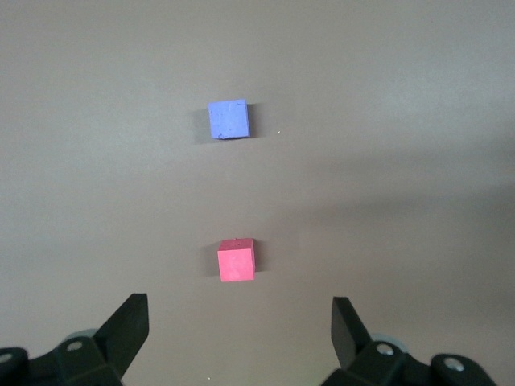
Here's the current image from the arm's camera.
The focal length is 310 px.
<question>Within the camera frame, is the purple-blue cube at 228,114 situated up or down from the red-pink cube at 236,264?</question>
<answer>Up</answer>
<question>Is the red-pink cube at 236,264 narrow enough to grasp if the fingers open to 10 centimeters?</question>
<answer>Yep</answer>
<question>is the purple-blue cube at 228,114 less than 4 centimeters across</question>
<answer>Nope</answer>
